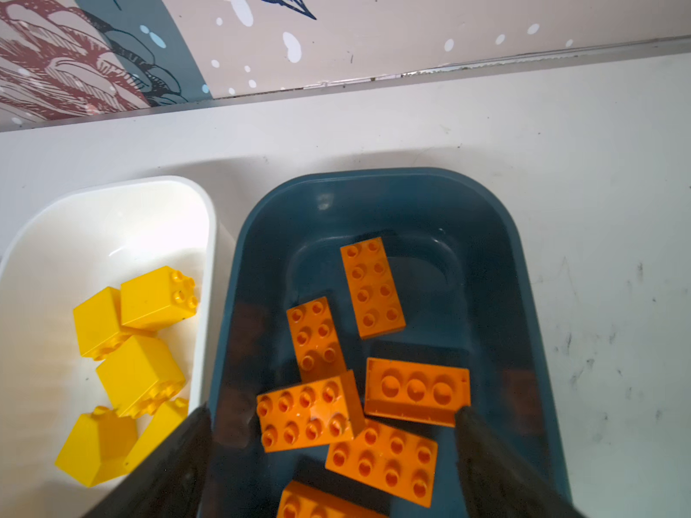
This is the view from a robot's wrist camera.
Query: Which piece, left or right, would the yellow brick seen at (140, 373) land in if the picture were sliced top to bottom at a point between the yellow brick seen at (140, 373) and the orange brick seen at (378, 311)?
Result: left
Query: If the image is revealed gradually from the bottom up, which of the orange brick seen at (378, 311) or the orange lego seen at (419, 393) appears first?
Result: the orange lego
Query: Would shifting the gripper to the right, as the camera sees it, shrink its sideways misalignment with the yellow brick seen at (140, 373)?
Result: no
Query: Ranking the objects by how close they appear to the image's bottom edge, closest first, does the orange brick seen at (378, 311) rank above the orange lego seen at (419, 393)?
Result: no
